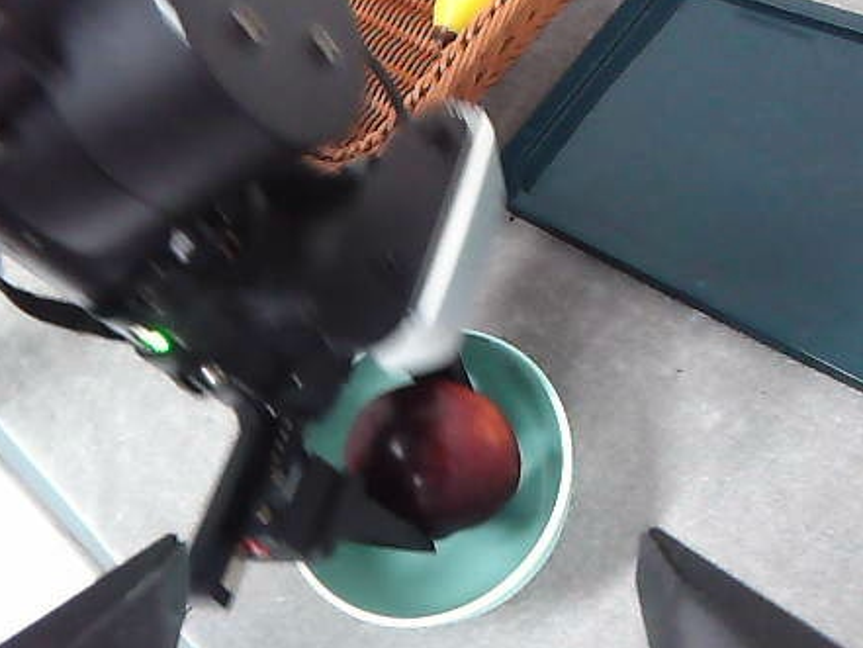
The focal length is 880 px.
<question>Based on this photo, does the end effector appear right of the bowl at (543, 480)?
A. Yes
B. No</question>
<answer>B</answer>
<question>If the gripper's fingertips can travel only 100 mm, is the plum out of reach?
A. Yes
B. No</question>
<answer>A</answer>
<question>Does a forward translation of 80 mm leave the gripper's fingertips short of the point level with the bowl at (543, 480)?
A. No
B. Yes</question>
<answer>B</answer>
